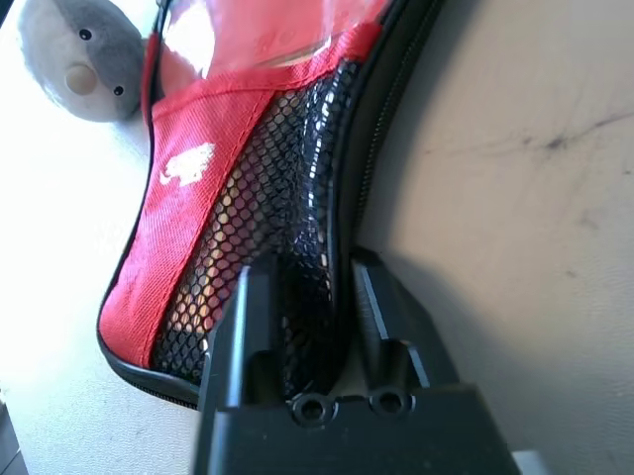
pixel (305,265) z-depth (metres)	0.115
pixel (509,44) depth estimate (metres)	0.118
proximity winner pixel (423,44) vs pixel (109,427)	pixel (423,44)
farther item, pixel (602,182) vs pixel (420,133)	pixel (420,133)
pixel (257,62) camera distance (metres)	0.146
